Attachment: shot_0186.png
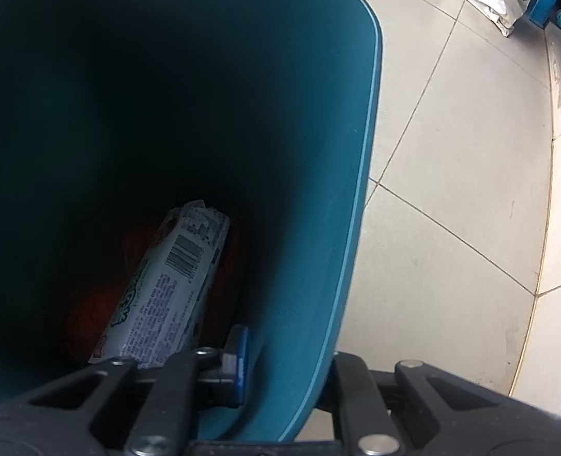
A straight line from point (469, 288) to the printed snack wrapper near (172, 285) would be 13.5 inches long.
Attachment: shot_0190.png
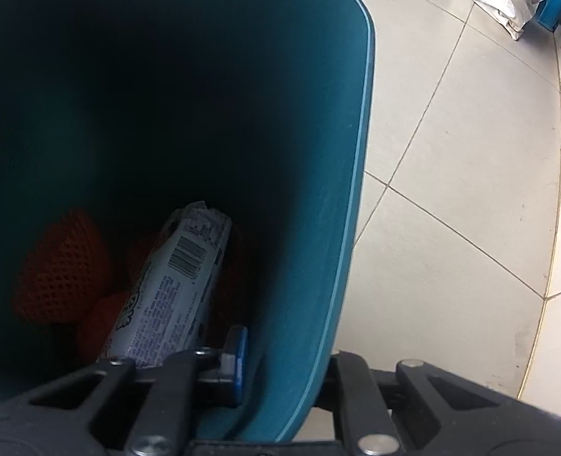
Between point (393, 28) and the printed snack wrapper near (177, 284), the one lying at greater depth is point (393, 28).
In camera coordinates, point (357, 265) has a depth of 15.9 inches.
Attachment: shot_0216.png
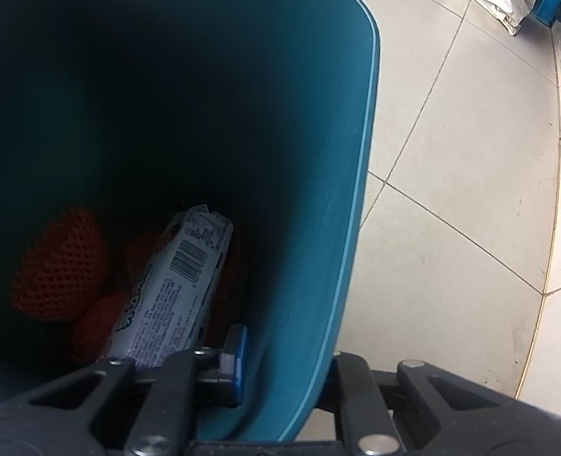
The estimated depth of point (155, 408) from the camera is 2.6 inches.
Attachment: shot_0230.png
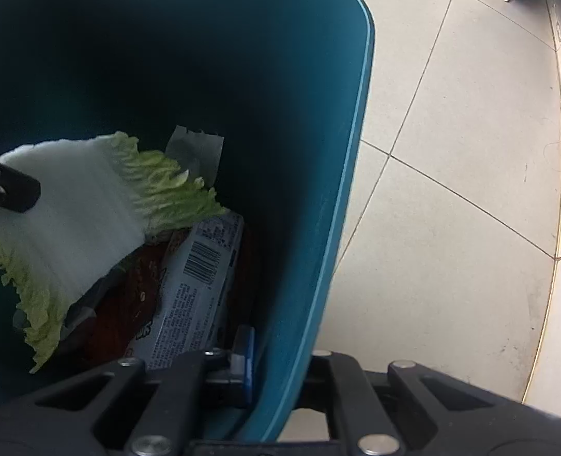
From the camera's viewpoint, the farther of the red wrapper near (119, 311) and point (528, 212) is point (528, 212).
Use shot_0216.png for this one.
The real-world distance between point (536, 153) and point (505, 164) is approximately 4.3 inches.
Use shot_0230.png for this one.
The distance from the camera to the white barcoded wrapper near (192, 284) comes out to 11.2 inches.
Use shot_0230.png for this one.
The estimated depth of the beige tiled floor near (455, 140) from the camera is 19.0 inches.
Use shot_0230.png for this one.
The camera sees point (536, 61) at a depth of 24.4 inches.
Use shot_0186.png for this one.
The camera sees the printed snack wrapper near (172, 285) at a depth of 10.9 inches.
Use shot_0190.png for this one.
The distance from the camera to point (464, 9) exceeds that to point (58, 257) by 18.7 inches.
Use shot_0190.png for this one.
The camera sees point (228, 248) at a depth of 12.8 inches.
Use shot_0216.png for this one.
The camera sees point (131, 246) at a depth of 13.6 inches.
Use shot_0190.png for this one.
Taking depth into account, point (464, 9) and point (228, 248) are 34.1 inches apart.
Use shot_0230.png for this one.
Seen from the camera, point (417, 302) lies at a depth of 15.1 inches.
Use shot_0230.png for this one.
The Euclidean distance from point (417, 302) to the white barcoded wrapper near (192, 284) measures 9.3 inches.
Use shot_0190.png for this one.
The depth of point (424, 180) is 18.7 inches.
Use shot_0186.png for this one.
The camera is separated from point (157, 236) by 12.0 inches.
